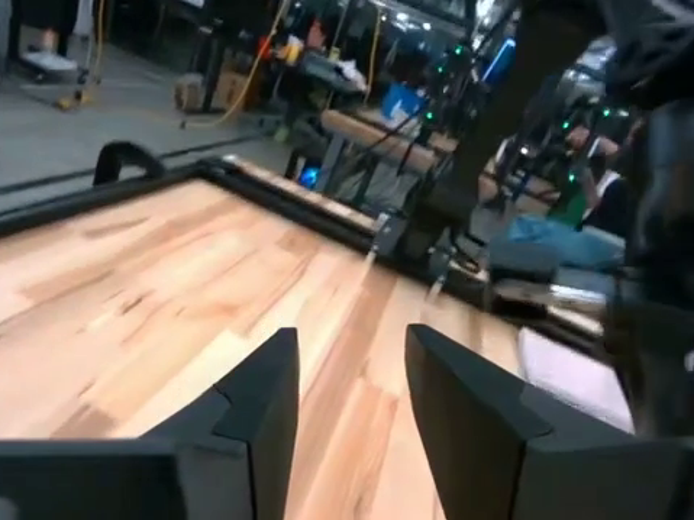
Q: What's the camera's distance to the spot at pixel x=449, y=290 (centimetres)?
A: Roughly 72.9 cm from the viewpoint.
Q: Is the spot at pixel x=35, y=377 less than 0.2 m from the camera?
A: no
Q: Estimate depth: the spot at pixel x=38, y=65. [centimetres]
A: The spot at pixel x=38, y=65 sits about 338.4 cm away.
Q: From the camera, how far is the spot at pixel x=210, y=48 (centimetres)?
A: Approximately 439.0 cm.
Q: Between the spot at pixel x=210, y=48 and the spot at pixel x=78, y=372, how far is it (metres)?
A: Estimated: 4.708 m.
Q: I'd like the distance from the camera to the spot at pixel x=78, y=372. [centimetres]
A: 32.5 cm.
